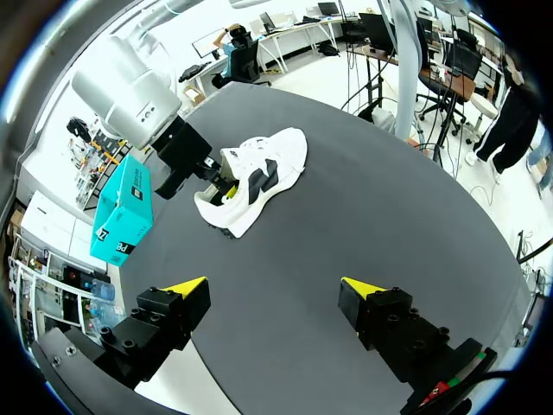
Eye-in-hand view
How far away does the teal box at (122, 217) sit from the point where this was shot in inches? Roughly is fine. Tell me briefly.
Its depth is about 17 inches.
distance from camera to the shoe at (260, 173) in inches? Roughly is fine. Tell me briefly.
Roughly 13 inches from the viewpoint.
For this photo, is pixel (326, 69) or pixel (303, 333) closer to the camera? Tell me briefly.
Pixel (303, 333).
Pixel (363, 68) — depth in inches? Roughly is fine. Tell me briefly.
It's about 74 inches away.
